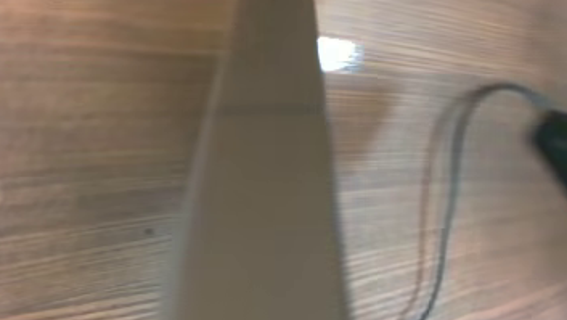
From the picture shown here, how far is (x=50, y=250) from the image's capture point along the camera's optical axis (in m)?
0.23

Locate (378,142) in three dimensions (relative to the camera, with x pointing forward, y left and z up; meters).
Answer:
(0.333, -0.060, 0.011)

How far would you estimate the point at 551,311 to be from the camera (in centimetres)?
61.0

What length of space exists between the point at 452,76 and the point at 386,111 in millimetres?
65

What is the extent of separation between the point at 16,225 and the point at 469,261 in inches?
14.45

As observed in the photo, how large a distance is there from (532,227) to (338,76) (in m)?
0.32

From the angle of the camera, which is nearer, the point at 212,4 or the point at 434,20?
the point at 212,4

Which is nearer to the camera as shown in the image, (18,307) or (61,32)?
(61,32)

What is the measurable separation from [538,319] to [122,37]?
56.8 cm

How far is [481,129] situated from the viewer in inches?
15.77

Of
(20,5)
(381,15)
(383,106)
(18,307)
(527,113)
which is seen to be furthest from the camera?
(527,113)

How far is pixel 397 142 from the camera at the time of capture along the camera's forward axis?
34.6 centimetres

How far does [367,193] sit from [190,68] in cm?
15.5

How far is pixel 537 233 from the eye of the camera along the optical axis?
0.52 metres

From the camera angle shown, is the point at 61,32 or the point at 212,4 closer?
the point at 61,32

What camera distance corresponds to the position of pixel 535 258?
53.5cm

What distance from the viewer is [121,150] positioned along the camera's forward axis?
23.2 cm

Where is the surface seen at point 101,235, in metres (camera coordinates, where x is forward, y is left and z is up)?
(0.238, 0.084, -0.035)

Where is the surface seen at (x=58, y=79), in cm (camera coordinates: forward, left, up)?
(20.7, 9.0, 3.2)

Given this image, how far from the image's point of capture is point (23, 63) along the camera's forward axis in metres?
0.20

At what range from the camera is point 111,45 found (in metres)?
0.22

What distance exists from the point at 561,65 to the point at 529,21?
0.241ft

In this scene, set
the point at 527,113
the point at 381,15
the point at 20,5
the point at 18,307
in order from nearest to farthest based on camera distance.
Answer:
the point at 20,5 < the point at 18,307 < the point at 381,15 < the point at 527,113
